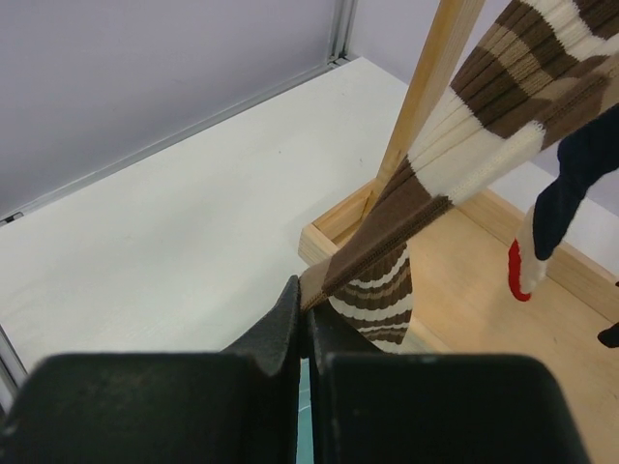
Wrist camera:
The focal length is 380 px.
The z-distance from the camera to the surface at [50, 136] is 49 cm.
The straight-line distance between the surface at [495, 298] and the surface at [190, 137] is 47 cm.
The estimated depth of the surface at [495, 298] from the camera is 45 cm.
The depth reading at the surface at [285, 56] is 70 cm.
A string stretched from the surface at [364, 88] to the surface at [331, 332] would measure 67 cm.
